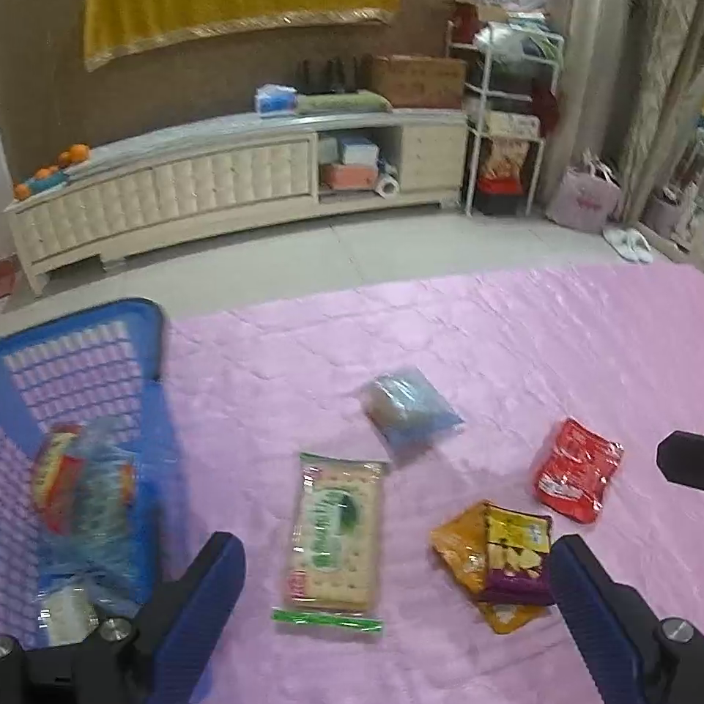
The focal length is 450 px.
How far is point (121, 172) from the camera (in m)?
1.09
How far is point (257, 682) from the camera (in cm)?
22.6
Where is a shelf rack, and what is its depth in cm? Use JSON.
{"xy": [503, 106], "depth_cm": 135.2}
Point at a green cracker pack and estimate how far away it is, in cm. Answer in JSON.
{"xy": [335, 531], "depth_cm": 28.5}
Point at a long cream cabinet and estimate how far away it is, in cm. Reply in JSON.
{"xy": [182, 193], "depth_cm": 124.5}
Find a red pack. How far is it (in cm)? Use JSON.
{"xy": [576, 469], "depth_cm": 33.6}
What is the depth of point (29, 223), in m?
1.04
